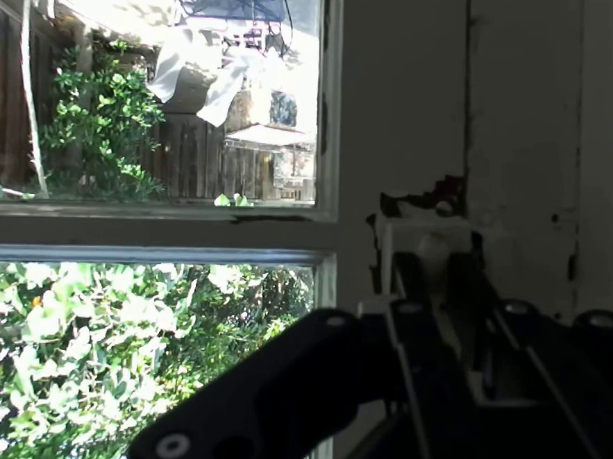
Give the depth of the white rectangular plate seen at (407, 229) relative to the camera. Round it. Answer: It's roughly 7 inches from the lens.
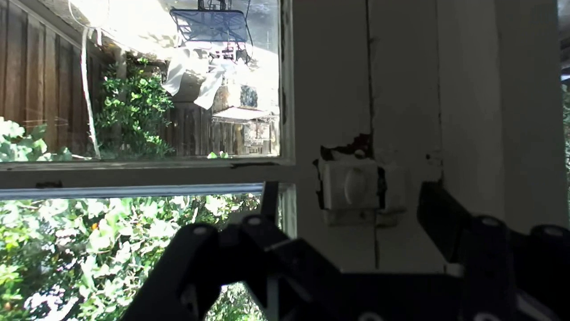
Give the depth of the spot at (34, 224) relative to the camera. Round it. Answer: It's roughly 104 inches from the lens.
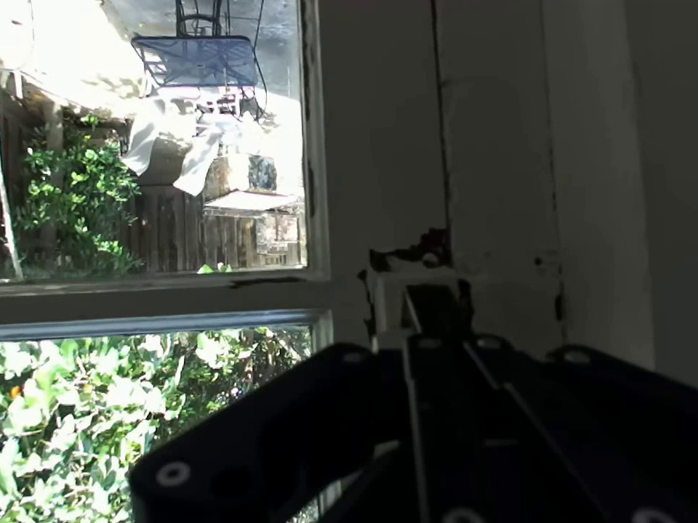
Give the depth of the white latch block seen at (387, 301) relative to the camera. Round it. Answer: It's roughly 8 inches from the lens.
